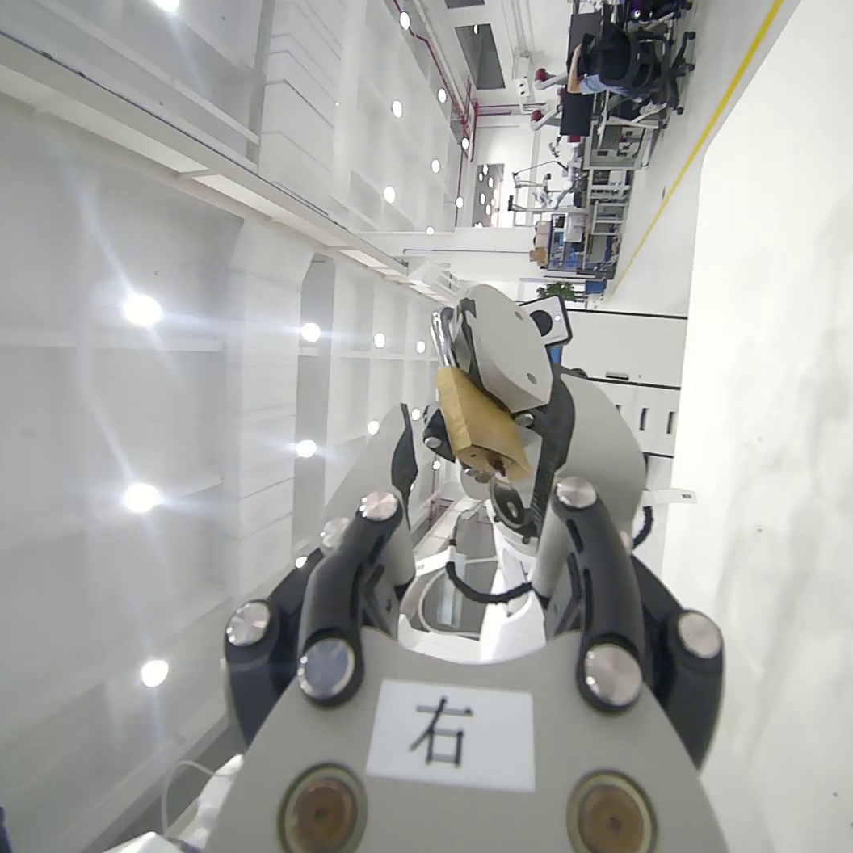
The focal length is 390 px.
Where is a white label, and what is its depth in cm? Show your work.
Location: (430, 733)
Endpoints: (373, 727), (533, 743)
Size in the image = sqrt((533 - 373)^2 + (743 - 727)^2) = 161 px
Real size ≈ 2.4 cm
Depth = focal length * real size / size in the image = 390 * 2.4 / 161 = 5.8 cm
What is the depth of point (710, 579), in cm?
39.8
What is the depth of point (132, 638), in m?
3.15
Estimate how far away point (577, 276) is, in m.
5.82
